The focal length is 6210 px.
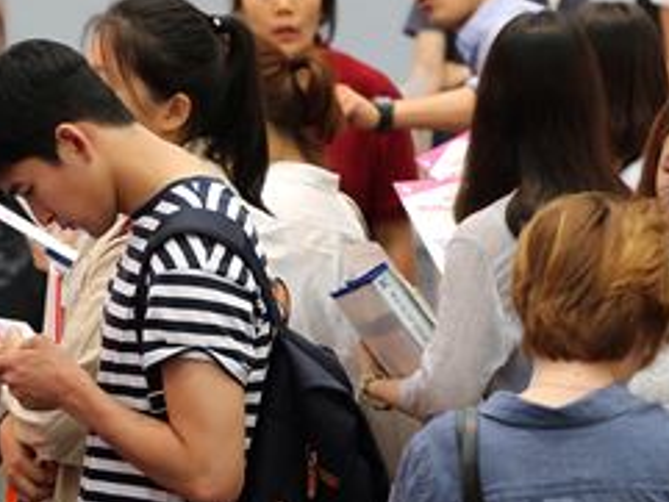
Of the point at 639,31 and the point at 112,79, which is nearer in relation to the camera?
the point at 112,79

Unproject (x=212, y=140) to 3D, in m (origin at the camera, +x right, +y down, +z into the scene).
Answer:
(-0.19, -0.17, 9.63)

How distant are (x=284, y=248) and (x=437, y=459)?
3.21 m

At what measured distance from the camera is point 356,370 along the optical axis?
10.9 metres

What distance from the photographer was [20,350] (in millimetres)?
8216

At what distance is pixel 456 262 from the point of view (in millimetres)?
9933

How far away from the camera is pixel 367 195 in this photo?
13.4m

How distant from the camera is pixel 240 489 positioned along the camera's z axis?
843 centimetres

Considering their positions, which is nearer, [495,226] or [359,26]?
[495,226]

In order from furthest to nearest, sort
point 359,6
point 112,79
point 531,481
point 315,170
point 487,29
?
point 359,6 → point 487,29 → point 315,170 → point 112,79 → point 531,481

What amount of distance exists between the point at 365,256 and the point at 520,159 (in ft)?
1.87

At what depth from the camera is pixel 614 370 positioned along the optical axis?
7.94 meters

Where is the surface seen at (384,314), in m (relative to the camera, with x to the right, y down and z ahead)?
(0.08, 0.11, 10.25)

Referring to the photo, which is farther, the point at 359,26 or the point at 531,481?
the point at 359,26

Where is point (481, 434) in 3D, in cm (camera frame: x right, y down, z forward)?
(19, 23, 785)

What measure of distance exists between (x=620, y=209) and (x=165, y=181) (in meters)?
0.74

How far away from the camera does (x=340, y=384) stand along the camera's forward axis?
8740 millimetres

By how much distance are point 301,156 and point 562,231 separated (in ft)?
12.4

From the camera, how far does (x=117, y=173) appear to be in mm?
8368

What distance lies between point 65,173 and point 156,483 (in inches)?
17.1

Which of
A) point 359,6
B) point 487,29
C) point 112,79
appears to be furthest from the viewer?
point 359,6

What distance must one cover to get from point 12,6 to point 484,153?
1060 cm

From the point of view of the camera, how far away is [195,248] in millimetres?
8269
